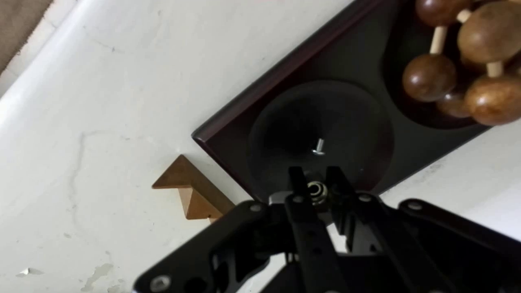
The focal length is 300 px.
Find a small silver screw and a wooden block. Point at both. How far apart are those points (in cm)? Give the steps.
Small silver screw: pixel (317, 151), depth ≈ 18.7 cm
Wooden block: pixel (205, 202), depth ≈ 18.9 cm
Difference in the image plane ≈ 7.8 cm
Depth difference = 18.9 - 18.7 = 0.2 cm
Straight-line distance = sqrt(difference in the image plane^2 + depth difference^2) = sqrt(7.8^2 + 0.2^2) = 7.8 cm
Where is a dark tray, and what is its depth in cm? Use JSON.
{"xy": [359, 52], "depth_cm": 15.9}
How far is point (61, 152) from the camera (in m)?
0.194
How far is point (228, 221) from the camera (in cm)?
11.1
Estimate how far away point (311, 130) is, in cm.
18.1
